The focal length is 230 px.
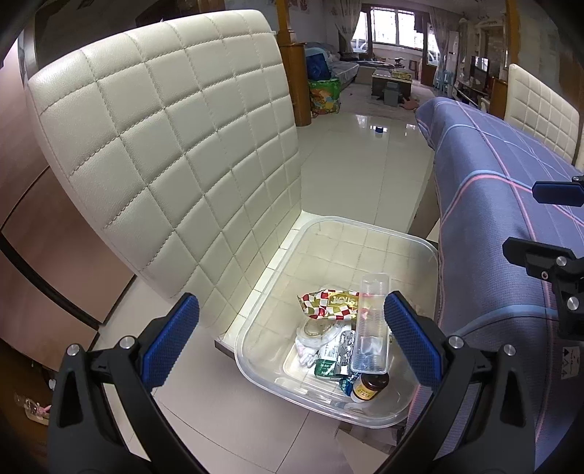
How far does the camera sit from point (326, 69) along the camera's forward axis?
211.0 cm

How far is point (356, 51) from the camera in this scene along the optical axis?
4.309 metres

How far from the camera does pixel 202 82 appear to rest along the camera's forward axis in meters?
0.220

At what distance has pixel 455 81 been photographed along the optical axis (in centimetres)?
300.3

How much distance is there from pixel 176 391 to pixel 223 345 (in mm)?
614

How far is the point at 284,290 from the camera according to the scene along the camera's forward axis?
31.9cm

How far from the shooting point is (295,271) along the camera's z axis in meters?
0.344

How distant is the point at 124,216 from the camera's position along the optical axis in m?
0.172

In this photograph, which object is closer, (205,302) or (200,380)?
(205,302)

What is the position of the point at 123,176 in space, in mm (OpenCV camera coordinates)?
(-158, -54, 164)

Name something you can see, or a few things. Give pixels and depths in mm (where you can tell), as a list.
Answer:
- clear bin (252,350)
- chair (164,146): 203 mm

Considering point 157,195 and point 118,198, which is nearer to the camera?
point 118,198

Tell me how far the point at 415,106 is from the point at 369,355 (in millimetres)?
3440

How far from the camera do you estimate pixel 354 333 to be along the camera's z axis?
32.6 cm

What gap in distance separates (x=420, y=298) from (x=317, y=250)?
0.652ft

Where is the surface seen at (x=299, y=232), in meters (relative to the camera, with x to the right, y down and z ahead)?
(0.013, -0.002, 0.346)

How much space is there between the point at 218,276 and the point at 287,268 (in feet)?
0.372

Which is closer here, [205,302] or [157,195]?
[157,195]
